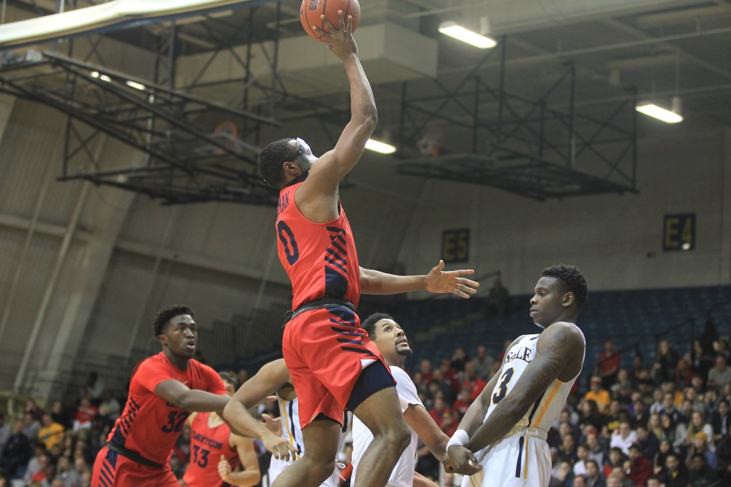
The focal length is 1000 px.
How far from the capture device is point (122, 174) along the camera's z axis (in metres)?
19.6

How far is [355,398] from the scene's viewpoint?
15.2 feet

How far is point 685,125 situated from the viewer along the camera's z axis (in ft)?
78.0

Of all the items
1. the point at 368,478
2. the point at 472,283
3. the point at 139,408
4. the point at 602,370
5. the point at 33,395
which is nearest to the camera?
the point at 368,478

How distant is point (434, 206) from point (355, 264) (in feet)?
77.0

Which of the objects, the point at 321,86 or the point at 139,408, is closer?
the point at 139,408

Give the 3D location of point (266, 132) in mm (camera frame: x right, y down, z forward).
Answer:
(-2407, -2704, 24344)

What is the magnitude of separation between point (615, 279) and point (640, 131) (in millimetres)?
3690

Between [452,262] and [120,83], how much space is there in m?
14.1

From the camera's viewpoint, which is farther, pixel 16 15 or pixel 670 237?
pixel 670 237

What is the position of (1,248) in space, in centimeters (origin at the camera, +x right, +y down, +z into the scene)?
(-783, 11, 2147)

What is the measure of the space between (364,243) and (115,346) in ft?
24.7

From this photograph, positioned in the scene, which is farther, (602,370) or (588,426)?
(602,370)

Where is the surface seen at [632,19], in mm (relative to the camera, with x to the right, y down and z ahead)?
(4729, -3977, 17688)

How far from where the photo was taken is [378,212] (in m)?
28.1

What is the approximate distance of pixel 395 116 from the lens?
78.3ft

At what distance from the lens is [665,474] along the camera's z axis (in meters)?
12.0

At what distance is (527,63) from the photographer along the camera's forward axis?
787 inches

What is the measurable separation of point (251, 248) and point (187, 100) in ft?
34.1

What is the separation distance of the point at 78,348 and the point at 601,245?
1294 centimetres

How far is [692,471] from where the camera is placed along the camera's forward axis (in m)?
12.2

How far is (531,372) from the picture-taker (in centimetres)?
485

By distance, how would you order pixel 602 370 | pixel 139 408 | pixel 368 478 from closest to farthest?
pixel 368 478, pixel 139 408, pixel 602 370
